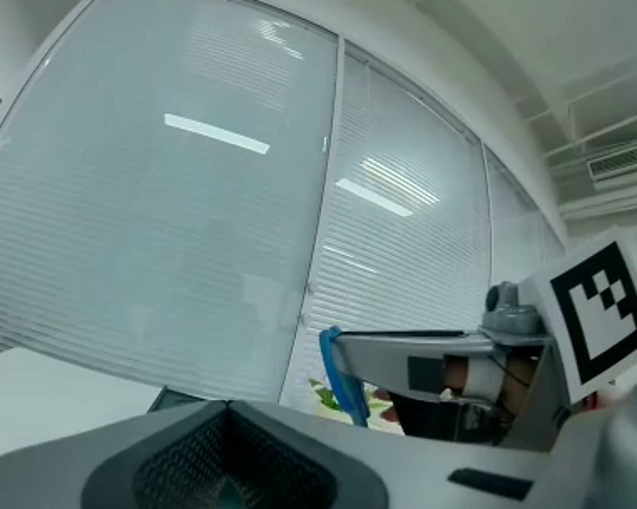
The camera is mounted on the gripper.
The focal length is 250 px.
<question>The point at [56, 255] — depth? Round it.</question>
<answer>44cm</answer>
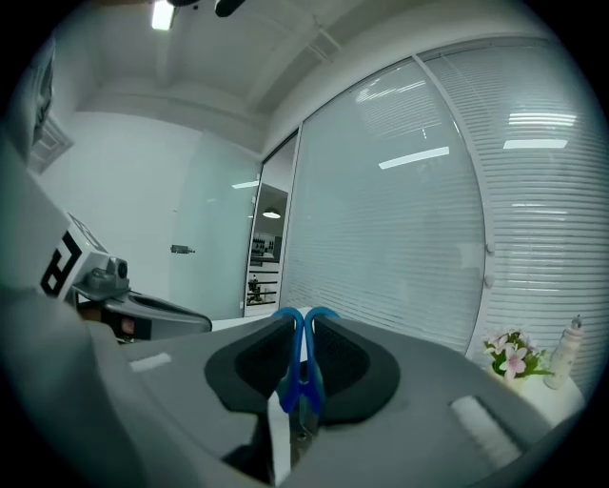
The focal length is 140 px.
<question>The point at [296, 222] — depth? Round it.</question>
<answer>109cm</answer>
